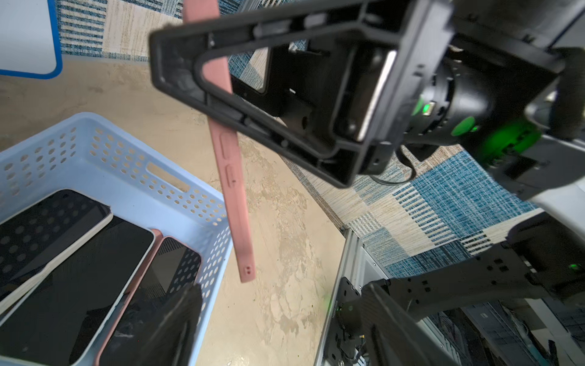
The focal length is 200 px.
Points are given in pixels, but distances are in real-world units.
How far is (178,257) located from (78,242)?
11.3 cm

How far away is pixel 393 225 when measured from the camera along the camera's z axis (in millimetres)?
635

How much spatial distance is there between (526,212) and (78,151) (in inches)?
34.66

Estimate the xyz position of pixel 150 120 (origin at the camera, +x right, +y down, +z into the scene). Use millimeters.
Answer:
(-274, -111, 423)

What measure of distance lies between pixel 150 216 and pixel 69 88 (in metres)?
0.257

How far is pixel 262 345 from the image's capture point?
13.23 inches

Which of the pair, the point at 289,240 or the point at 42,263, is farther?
the point at 289,240

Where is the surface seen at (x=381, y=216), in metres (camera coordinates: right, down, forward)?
(0.307, 0.114, 0.641)

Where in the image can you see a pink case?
[232,177]

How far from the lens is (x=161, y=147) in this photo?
1.333 feet

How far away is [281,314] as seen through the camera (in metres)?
0.385

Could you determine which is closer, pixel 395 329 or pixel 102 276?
pixel 395 329

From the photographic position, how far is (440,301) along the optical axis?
1.100ft

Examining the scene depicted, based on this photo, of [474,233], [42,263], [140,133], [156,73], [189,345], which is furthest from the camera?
[474,233]

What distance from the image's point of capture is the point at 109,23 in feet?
1.352

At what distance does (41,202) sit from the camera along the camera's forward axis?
0.243 metres

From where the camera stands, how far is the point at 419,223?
0.595 meters
